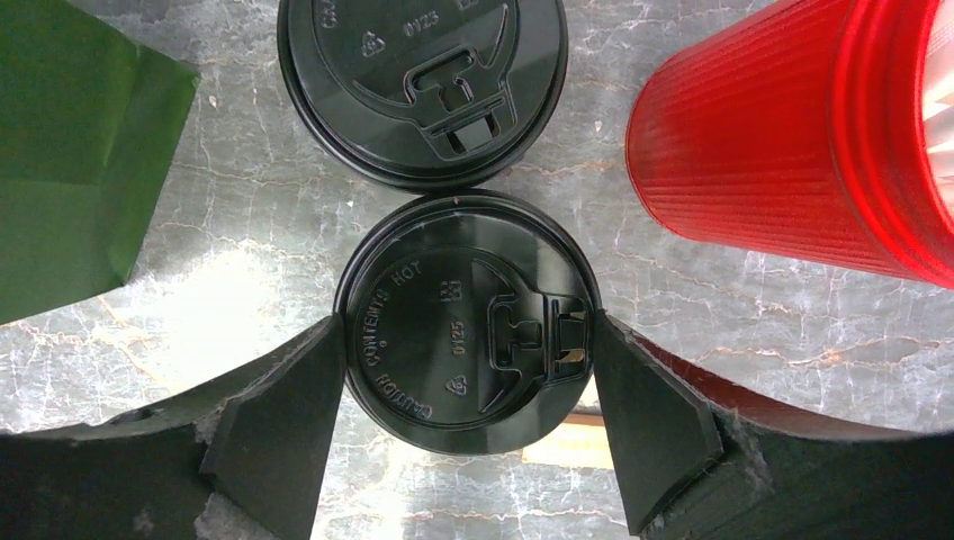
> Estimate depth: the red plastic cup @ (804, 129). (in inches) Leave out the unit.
5.3
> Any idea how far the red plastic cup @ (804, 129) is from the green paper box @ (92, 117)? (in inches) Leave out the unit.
9.0
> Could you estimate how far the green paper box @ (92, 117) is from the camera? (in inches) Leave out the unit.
6.6
